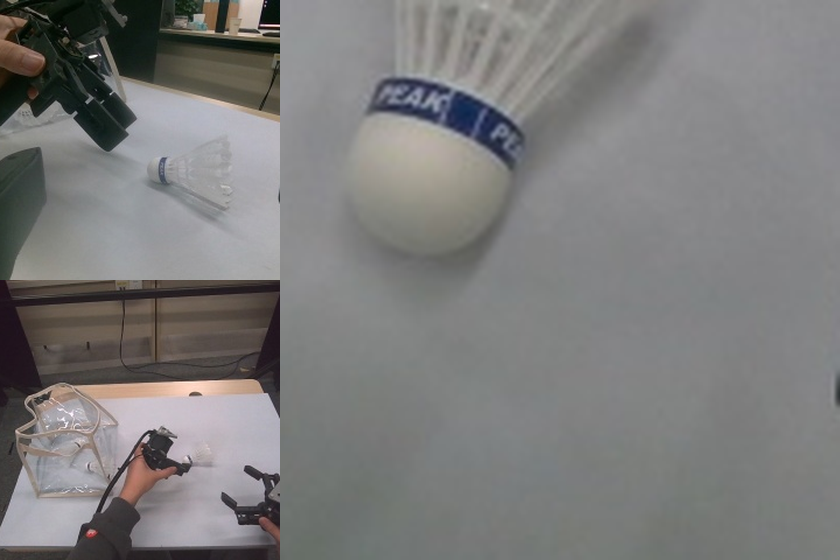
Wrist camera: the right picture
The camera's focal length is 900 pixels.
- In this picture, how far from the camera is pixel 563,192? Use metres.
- I'd estimate 0.168m.
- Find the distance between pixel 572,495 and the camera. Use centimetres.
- Around 14.8cm.
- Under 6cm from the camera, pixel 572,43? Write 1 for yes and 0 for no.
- 0
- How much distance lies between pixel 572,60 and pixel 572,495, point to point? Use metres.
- roughly 0.070m
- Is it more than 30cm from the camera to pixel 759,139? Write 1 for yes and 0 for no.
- 0
